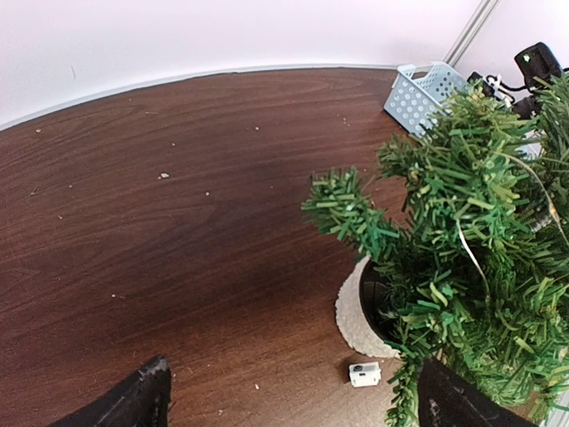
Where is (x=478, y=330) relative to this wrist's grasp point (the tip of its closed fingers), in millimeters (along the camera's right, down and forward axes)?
(82, -5, 17)

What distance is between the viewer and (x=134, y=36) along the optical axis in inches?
12.74

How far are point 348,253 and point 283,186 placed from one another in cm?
10.6

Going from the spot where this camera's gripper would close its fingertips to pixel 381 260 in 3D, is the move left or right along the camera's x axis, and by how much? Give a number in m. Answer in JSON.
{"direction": "right", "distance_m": 0.047}

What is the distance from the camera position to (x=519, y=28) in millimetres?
486

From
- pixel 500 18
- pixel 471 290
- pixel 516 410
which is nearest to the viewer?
pixel 471 290

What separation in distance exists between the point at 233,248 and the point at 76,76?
1.148 feet

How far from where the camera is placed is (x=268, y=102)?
0.414 meters

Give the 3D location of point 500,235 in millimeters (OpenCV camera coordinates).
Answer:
(88, 5, 105)

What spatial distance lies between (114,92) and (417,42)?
0.657 meters

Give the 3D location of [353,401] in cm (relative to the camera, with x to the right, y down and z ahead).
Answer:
(5.7, 16.7, 24.3)

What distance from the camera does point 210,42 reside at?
0.395m

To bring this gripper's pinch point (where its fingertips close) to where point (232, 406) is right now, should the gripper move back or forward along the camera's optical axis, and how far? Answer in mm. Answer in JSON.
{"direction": "forward", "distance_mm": 124}

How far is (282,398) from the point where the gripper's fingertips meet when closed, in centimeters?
17.0

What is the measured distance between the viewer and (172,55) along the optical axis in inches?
15.08

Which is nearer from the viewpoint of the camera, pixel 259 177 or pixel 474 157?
pixel 474 157

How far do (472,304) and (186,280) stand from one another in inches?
9.16

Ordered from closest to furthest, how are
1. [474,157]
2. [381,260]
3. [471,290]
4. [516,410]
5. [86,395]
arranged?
1. [474,157]
2. [471,290]
3. [381,260]
4. [86,395]
5. [516,410]

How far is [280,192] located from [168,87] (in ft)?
0.778

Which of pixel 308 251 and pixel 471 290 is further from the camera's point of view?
pixel 308 251

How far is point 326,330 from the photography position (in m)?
0.273

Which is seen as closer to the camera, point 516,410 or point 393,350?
point 393,350

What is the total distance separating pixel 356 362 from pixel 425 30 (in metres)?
0.707

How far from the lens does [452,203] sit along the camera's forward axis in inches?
4.03

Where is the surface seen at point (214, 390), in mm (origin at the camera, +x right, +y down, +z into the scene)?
(-66, 142, 220)

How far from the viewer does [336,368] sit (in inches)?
10.05

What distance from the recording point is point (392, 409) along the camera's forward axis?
0.368 feet
